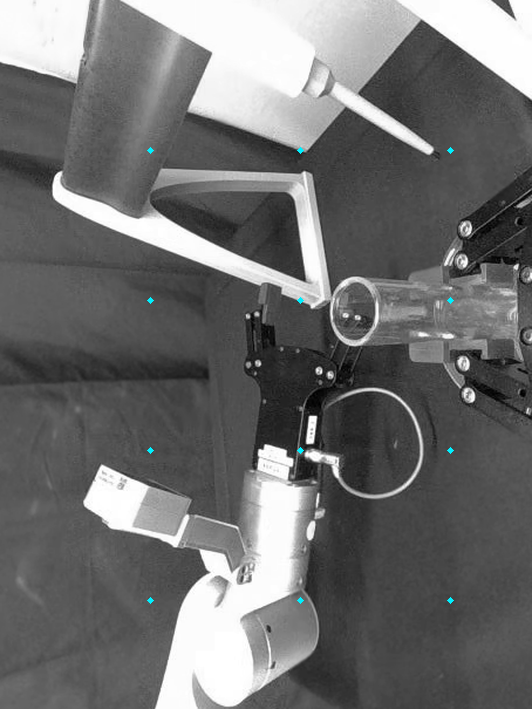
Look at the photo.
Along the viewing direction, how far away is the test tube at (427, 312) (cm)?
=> That's 13.1 centimeters.
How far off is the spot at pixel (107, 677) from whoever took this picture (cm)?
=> It's about 64.7 centimeters away.
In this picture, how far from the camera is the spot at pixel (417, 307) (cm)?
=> It's 12.9 centimeters away.
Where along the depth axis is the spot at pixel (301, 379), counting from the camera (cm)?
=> It's 33.8 centimeters away.
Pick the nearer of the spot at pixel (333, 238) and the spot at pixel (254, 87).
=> The spot at pixel (333, 238), I think.
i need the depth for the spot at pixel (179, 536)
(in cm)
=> Around 25.8 centimeters.
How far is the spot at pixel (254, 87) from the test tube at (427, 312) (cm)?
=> roughly 83.0 centimeters
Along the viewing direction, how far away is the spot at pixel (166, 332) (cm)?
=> Maybe 80.0 centimeters.
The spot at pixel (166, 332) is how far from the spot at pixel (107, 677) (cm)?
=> Looks like 51.8 centimeters.
